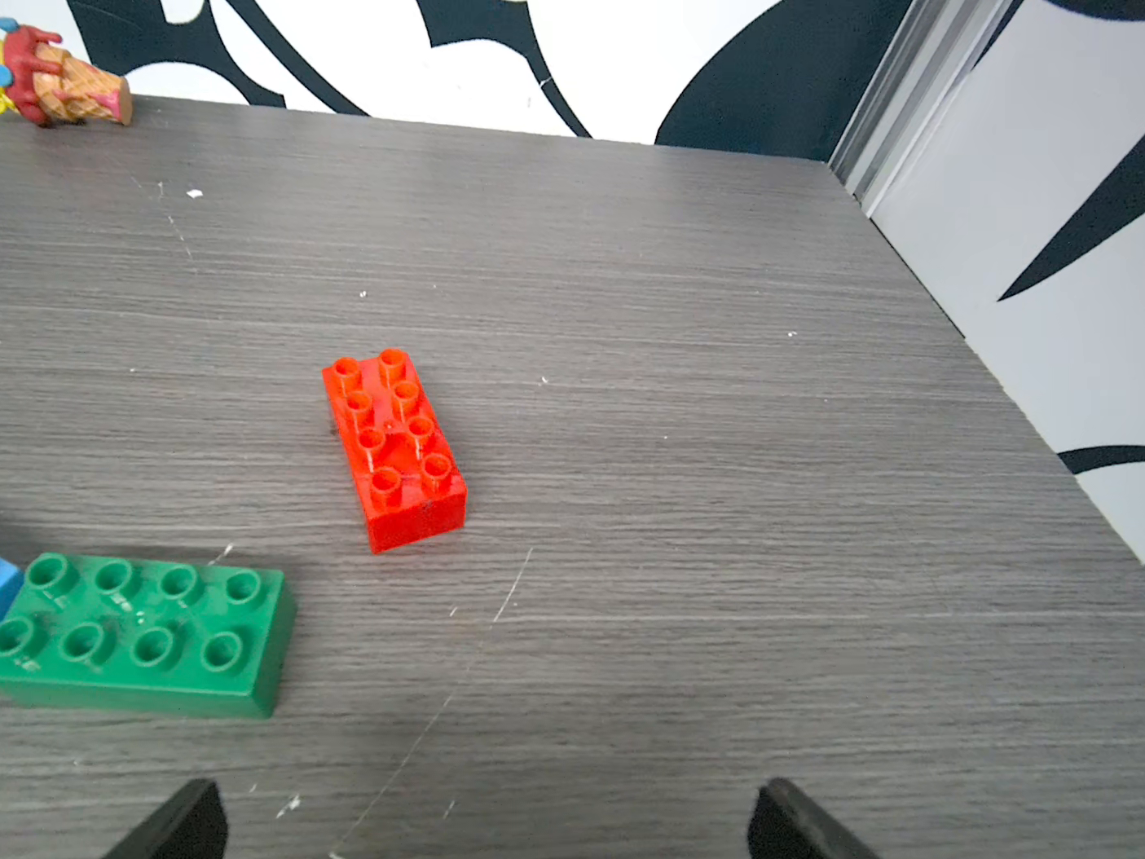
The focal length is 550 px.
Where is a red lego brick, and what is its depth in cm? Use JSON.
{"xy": [409, 482], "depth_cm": 16.5}
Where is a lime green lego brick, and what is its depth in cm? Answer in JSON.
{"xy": [132, 635], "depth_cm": 13.5}
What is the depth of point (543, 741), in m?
0.147
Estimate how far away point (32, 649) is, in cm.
13.0
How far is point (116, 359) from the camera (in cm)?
21.3
